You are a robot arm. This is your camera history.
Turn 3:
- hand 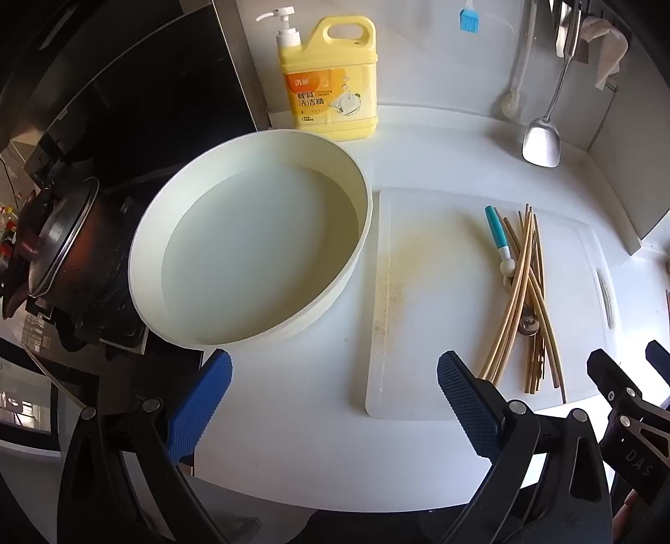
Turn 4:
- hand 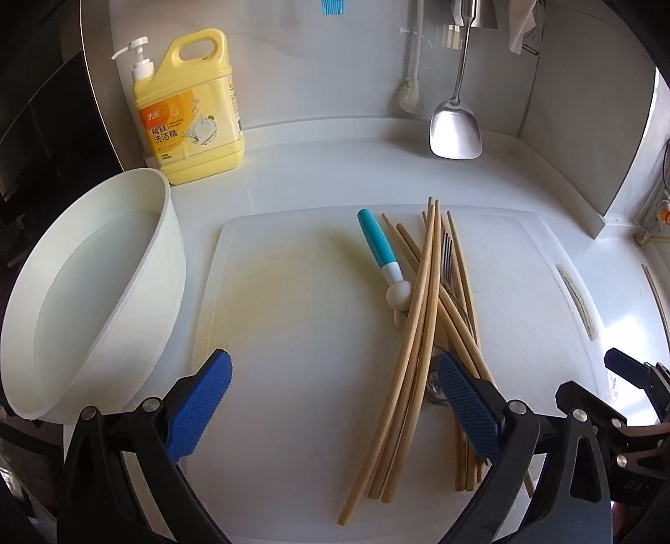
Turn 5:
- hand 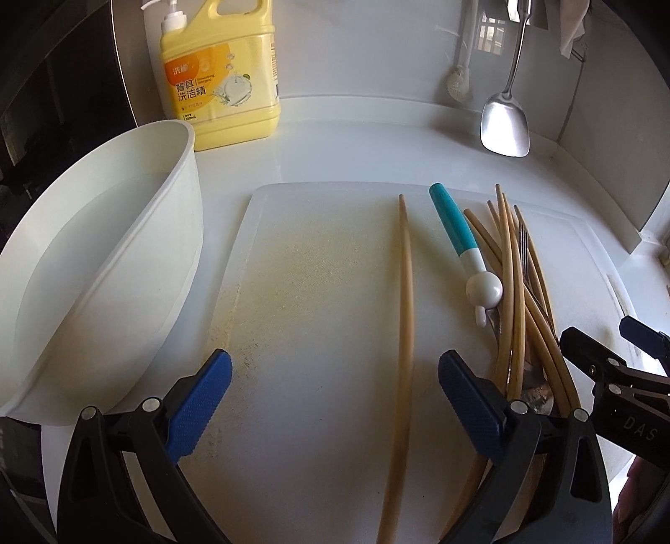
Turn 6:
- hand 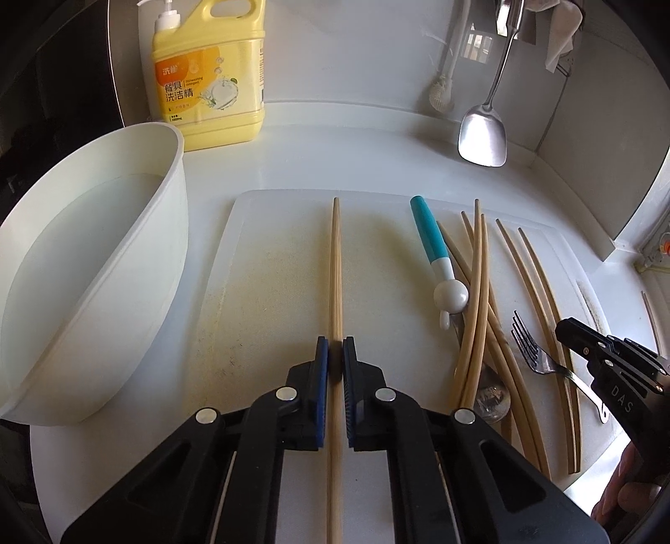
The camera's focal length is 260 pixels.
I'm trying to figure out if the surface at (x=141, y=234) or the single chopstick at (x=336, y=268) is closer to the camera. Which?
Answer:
the surface at (x=141, y=234)
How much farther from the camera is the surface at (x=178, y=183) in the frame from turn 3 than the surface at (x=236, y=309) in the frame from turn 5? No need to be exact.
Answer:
16 cm
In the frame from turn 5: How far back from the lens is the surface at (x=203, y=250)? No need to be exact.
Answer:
17 cm
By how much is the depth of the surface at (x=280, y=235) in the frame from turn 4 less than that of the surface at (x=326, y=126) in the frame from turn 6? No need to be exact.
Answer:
11 cm
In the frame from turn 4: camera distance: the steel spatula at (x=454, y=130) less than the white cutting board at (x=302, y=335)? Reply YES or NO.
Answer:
NO
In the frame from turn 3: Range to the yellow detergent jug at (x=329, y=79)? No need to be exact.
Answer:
28 cm
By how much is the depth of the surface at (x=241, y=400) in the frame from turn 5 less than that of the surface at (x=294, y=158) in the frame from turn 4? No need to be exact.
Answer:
24 cm
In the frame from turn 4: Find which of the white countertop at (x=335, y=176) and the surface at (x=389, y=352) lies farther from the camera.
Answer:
the white countertop at (x=335, y=176)
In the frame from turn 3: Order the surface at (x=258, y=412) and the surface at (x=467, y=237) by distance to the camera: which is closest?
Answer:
the surface at (x=258, y=412)
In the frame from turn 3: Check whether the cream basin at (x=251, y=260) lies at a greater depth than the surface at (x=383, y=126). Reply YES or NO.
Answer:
NO
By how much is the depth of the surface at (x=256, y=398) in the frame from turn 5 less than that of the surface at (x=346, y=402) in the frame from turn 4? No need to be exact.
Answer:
4 cm
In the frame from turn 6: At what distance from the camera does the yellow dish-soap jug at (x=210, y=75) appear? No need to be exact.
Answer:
20 cm
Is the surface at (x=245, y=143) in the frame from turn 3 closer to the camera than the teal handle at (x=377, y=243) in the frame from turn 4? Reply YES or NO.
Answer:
NO
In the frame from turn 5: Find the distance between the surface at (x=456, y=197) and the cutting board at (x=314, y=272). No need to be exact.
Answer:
14 cm
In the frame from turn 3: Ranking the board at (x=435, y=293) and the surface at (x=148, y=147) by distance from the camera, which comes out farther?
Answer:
the surface at (x=148, y=147)
